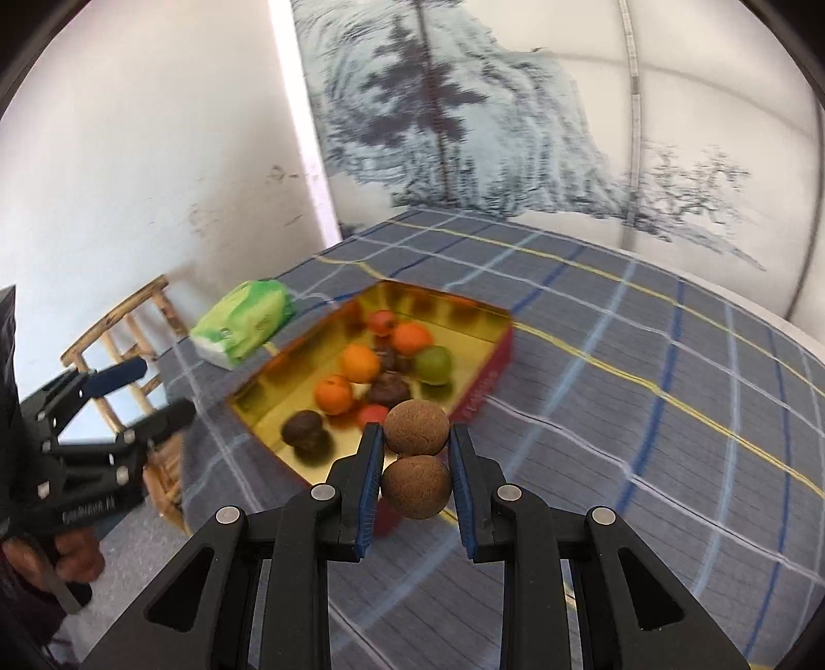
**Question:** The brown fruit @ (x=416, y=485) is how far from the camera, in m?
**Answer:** Roughly 0.100 m from the viewpoint.

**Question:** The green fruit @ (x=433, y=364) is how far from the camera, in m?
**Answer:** About 0.291 m from the camera.

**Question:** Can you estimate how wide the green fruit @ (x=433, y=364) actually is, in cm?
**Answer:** Approximately 3.4 cm.

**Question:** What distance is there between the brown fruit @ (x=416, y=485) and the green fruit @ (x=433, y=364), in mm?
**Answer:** Looks like 194 mm.

